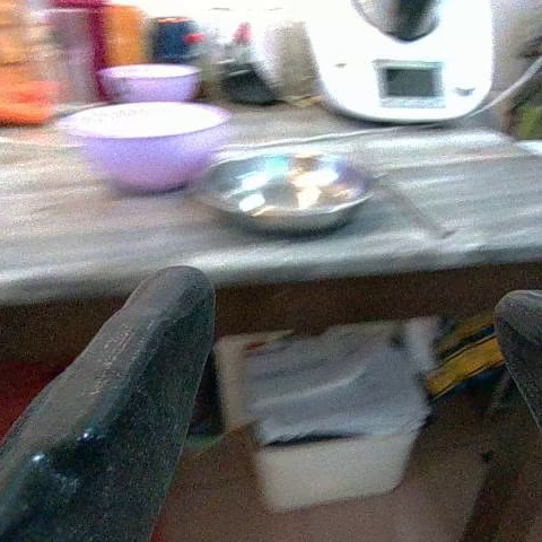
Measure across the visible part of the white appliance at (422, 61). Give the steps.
True size ≈ 27.8 cm
Edges: (315, 61), (491, 61)
Apparent size = 491 − 315 = 176 px
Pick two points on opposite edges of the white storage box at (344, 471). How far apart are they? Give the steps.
True size ≈ 28.2 cm
Edges: (259, 479), (405, 466)
Apparent size = √((405 − 259)² + (479 − 466)²) = 147 px
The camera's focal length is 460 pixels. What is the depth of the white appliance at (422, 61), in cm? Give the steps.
Depth = focal length × true size / apparent size = 460 × 27.8 / 176 = 72.7 cm
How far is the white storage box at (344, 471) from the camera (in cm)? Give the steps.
Depth = focal length × true size / apparent size = 460 × 28.2 / 147 = 88.2 cm
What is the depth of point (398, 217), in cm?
41.3
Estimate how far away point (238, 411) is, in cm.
100.7
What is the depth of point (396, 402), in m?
0.83
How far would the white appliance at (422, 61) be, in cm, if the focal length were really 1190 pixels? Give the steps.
Depth = focal length × true size / apparent size = 1190 × 27.8 / 176 = 188.0 cm
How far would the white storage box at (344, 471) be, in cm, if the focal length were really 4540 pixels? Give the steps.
Depth = focal length × true size / apparent size = 4540 × 28.2 / 147 = 870.9 cm
